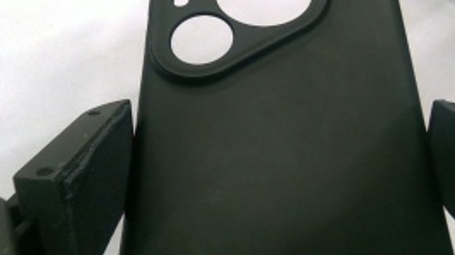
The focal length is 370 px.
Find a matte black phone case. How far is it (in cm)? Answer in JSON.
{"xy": [284, 228], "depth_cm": 7.7}
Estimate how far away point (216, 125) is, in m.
0.09
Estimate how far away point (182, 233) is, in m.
0.08
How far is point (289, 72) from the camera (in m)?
0.09
